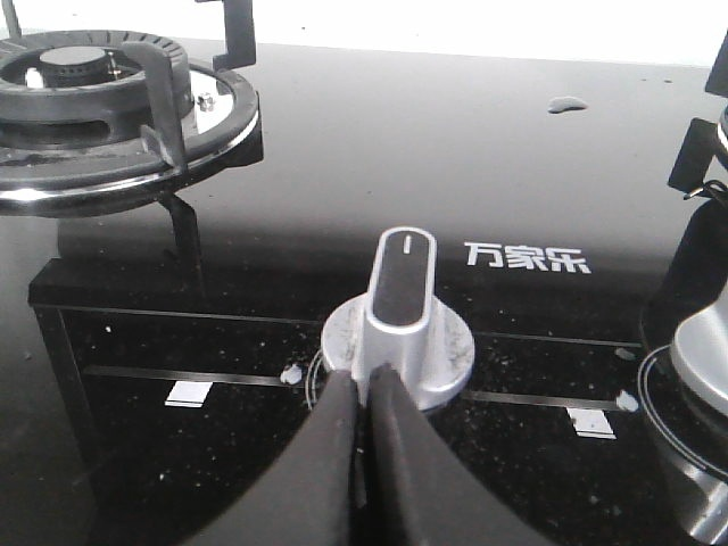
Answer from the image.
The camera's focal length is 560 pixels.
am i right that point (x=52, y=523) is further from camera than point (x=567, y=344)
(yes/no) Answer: No.
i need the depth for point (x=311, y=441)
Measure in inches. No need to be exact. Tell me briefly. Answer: Close to 3 inches.
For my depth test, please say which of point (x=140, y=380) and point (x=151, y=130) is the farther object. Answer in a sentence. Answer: My answer is point (x=151, y=130).
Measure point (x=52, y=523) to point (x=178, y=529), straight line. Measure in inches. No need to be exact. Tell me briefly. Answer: Somewhere around 1 inch.
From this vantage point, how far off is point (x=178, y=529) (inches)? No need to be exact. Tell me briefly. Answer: Roughly 5 inches.
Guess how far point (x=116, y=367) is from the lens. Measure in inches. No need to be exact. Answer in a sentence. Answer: Its depth is about 7 inches.
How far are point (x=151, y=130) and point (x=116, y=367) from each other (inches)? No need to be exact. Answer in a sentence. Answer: I'd say 5 inches.
